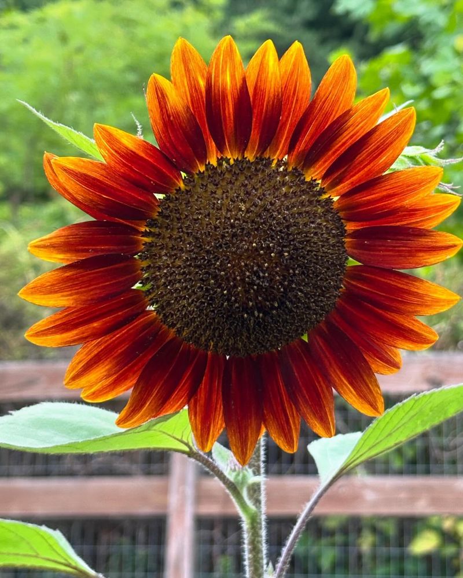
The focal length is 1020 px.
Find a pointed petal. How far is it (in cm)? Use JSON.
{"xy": [192, 86], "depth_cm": 37.0}
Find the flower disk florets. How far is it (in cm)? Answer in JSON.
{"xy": [244, 256], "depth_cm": 39.6}
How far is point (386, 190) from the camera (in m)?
0.386
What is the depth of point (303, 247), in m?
0.403
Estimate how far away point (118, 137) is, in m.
0.364
